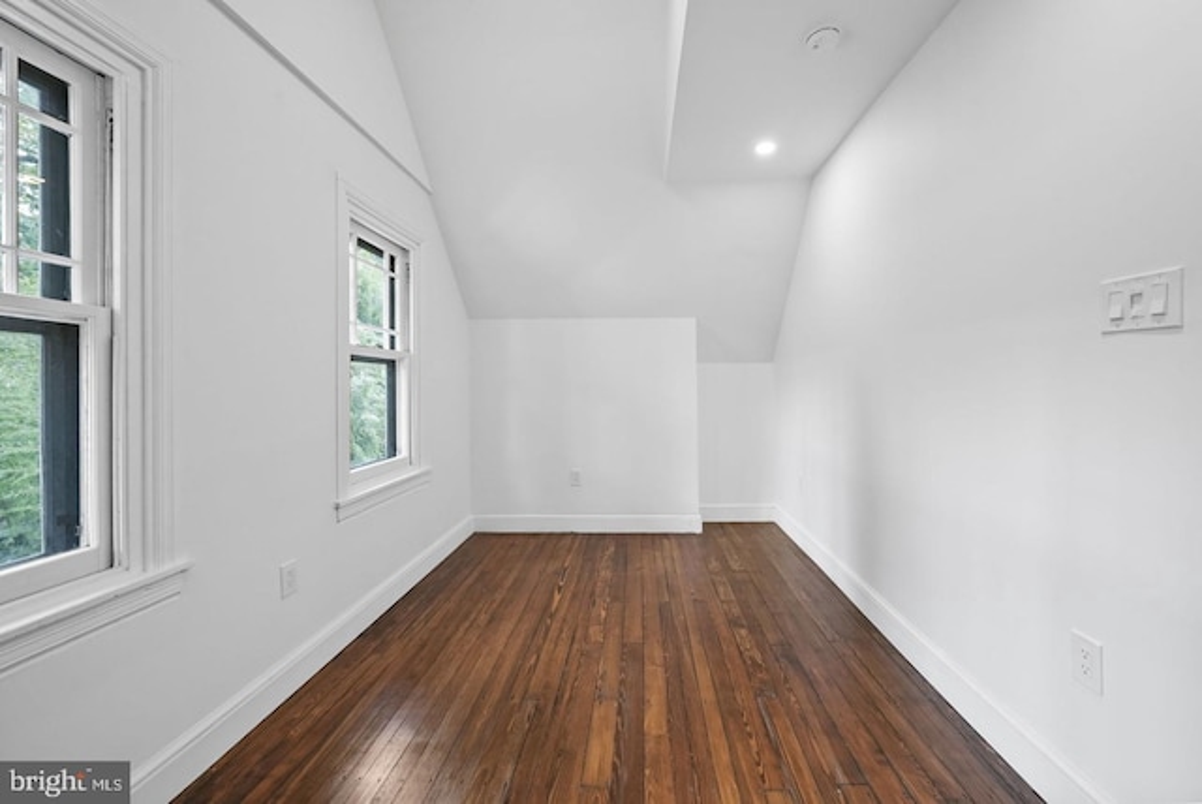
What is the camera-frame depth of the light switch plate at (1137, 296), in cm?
119.0
